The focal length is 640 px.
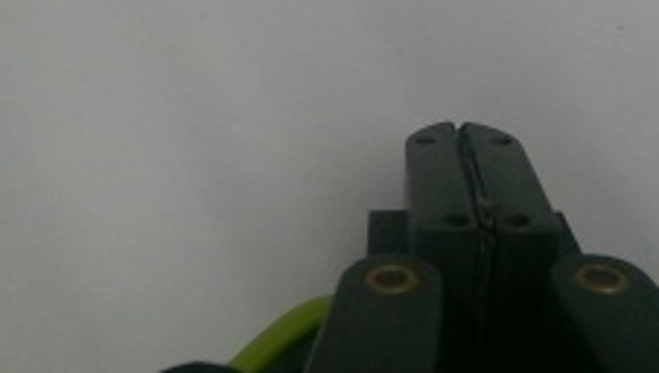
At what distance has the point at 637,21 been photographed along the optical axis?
0.401ft

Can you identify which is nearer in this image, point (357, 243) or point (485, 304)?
point (485, 304)

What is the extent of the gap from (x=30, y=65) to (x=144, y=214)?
34 millimetres

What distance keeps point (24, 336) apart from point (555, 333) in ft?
0.264

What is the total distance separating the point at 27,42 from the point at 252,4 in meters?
0.040

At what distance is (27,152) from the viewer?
0.112 meters

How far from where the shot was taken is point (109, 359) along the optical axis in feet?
0.342

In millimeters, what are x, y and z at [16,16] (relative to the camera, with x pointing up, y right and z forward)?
(31, -56, 118)

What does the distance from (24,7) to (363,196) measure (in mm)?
70

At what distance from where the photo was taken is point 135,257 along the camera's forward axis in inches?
4.27

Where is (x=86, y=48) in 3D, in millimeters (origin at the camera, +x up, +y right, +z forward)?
(25, -43, 117)

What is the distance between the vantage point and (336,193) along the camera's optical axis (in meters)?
0.112

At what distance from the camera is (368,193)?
11.2cm

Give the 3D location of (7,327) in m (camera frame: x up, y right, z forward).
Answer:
(-0.021, -0.049, 0.105)

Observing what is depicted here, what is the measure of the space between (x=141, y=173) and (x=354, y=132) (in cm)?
3.7

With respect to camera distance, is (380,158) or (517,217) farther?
(380,158)

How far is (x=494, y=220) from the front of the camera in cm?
7.3

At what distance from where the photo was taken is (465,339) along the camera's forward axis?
0.076m

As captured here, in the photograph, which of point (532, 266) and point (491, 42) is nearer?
point (532, 266)

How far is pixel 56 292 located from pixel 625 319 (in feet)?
0.280

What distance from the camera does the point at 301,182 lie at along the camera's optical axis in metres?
0.112
